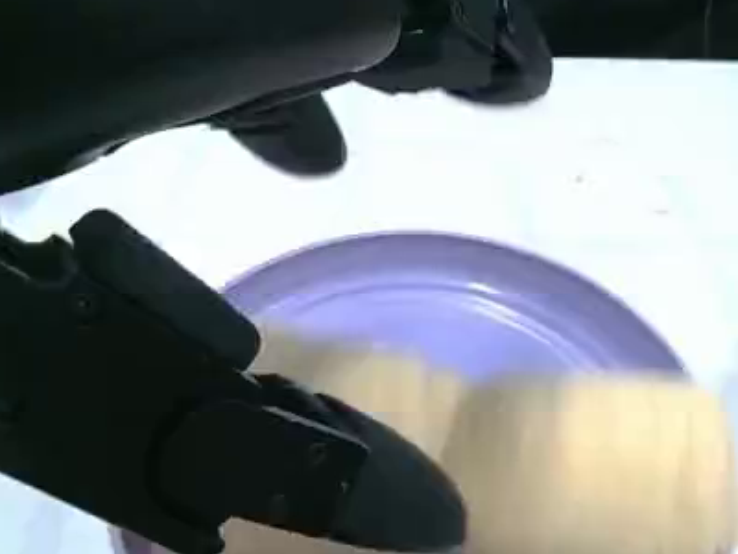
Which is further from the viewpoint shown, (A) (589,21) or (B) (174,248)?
(A) (589,21)

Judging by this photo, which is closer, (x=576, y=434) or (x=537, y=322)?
(x=576, y=434)

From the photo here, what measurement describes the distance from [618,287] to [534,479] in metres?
0.16

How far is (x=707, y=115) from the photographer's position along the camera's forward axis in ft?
1.47

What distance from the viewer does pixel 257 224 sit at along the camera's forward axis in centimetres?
37.4

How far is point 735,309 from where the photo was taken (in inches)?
12.51

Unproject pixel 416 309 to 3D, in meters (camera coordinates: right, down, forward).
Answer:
(0.020, 0.013, 0.310)

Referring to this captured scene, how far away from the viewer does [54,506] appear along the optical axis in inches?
10.07

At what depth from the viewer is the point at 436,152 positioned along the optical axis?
422 mm

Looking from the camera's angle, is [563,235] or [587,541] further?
[563,235]

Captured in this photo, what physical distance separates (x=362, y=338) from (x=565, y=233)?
128 mm

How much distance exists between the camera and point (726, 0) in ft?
2.56

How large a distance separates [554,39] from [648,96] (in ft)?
1.34

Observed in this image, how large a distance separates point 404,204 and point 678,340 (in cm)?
15.3

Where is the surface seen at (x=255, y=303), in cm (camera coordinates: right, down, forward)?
(-4.6, 1.1, 30.0)

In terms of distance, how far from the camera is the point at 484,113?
45.6 centimetres

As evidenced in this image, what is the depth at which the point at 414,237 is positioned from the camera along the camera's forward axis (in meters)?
0.32

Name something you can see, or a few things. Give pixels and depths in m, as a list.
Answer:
- plate [421, 274]: 0.321 m
- towel [596, 490]: 0.188 m
